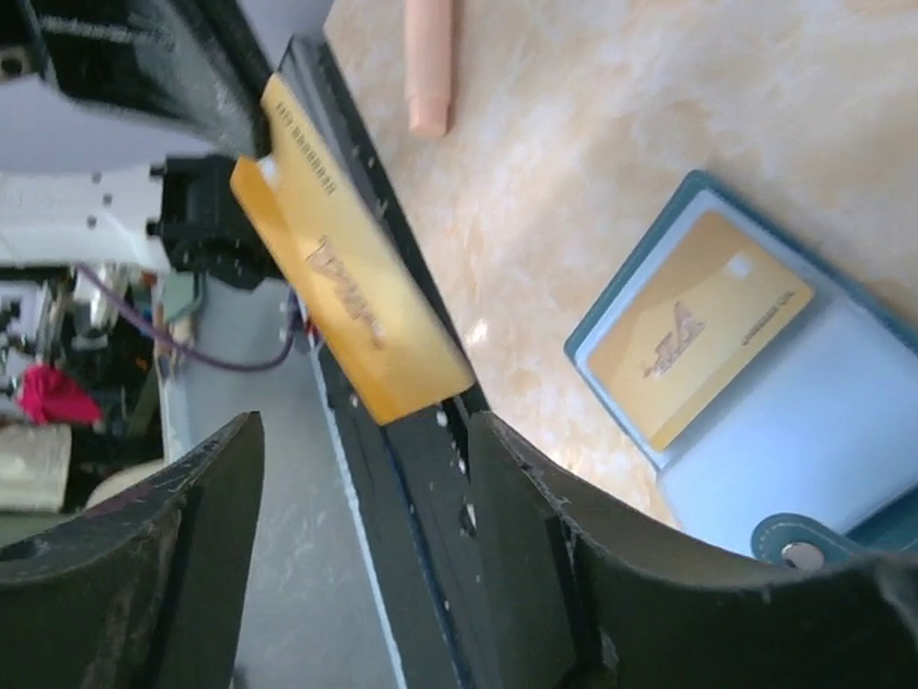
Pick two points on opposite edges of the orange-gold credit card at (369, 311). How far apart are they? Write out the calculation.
True size ≈ 7.6 cm
Edge pixels: (269, 157), (430, 405)
Size in the image = √((430 − 269)² + (405 − 157)²) = 296 px
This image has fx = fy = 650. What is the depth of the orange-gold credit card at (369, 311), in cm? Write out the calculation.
Depth = focal length × true size ÷ size in the image = 650 × 7.6 ÷ 296 = 16.7 cm
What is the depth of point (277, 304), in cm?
65.5
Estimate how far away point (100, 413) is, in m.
2.857
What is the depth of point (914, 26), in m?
0.212
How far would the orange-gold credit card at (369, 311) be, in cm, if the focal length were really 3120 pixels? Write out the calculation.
Depth = focal length × true size ÷ size in the image = 3120 × 7.6 ÷ 296 = 80.1 cm
